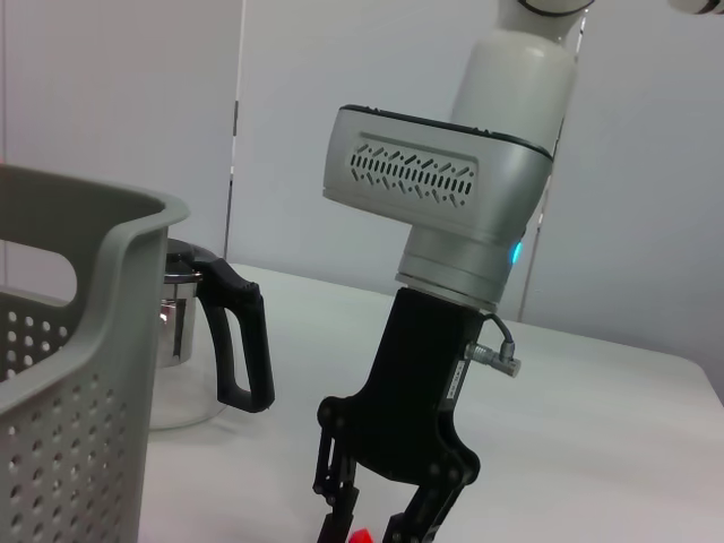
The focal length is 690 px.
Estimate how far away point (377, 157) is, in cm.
31.1
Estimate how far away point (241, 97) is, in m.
0.841
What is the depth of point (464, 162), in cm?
29.6
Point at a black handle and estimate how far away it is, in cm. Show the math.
Position in the image: (222, 291)
Edge pixels: (223, 261), (252, 412)
Size in pixels = sqrt((252 - 223)**2 + (412 - 261)**2) = 154 px
Physical size ~ 10.9 cm
Distance = focal length * physical size / size in pixels = 690 * 10.9 / 154 = 48.8 cm
